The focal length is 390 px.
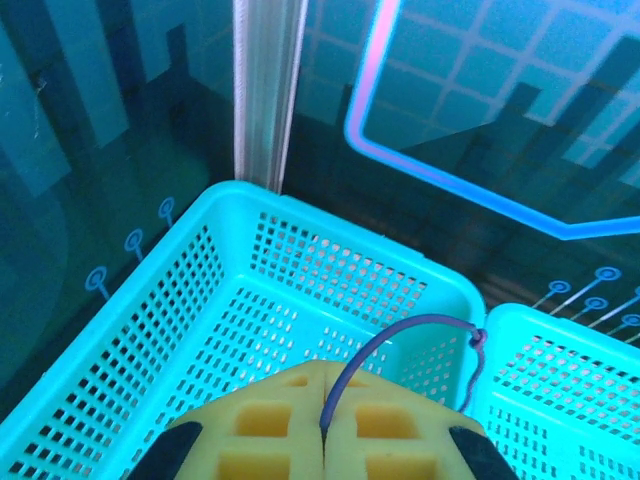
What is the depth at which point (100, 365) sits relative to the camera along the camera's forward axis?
0.268 meters

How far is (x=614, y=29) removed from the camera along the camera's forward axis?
225 millimetres

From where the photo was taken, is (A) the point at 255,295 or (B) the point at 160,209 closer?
(B) the point at 160,209

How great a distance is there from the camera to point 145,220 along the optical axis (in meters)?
0.287

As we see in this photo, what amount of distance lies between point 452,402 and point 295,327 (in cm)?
17.0

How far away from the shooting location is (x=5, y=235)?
182 millimetres

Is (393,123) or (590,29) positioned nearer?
(590,29)

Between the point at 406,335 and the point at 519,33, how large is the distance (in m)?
0.274

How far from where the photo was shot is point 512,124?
0.943ft

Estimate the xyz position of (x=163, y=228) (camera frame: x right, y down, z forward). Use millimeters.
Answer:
(-127, -9, 316)

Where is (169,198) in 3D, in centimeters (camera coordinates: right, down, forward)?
(-11.8, -3.2, 30.4)

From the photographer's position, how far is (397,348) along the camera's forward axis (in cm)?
39.7

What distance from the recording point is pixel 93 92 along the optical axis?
0.192 m

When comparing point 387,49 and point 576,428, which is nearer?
point 387,49

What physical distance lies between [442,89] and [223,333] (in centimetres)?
29.3

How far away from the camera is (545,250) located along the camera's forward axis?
356 mm

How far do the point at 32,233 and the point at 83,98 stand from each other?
0.073 m

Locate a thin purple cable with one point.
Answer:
(376,342)
